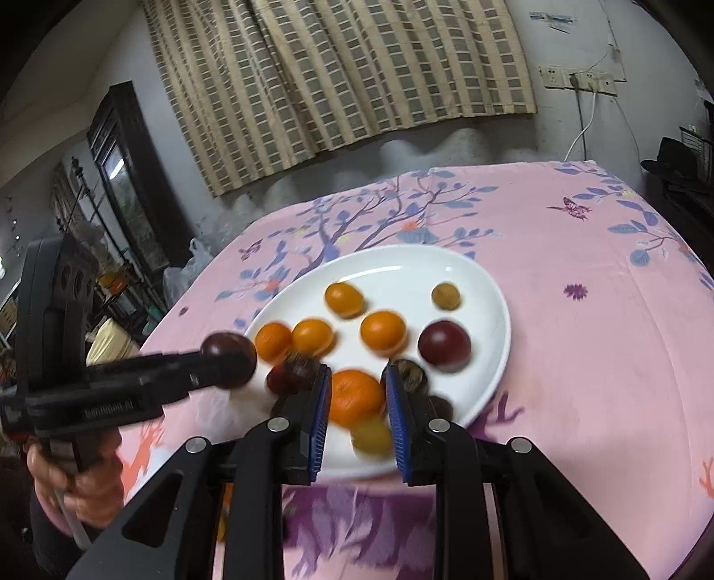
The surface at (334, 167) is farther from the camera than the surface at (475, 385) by 33.2 inches.
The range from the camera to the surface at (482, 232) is 13.0 inches.
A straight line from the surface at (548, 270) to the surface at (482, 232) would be 4.5 inches long.
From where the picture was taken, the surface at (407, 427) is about 3.2 inches away.
